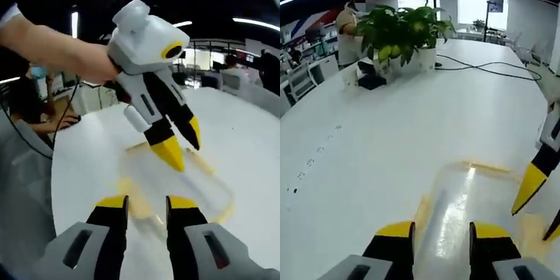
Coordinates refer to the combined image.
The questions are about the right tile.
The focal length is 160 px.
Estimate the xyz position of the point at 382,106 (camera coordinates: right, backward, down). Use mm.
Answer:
(-110, -435, -96)

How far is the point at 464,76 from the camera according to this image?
55.4 centimetres

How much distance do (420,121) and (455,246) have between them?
0.276 metres

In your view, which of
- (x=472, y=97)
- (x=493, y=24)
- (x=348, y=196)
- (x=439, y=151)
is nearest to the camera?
(x=348, y=196)

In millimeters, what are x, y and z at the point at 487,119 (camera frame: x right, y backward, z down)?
(161, -347, -52)

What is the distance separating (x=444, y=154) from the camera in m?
0.285

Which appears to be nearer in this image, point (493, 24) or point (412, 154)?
point (412, 154)

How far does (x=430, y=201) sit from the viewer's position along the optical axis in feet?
0.727

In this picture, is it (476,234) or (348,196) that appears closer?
(476,234)

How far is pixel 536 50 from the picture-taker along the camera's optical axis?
1952mm

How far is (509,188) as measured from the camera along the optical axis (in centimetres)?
21.4

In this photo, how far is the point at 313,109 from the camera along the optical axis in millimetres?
525

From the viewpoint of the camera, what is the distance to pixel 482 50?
97.9 centimetres

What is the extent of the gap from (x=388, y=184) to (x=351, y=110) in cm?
30.5

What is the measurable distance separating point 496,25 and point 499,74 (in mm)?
4595

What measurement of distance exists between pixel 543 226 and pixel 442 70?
643 millimetres

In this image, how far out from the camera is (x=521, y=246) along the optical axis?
14.4 cm
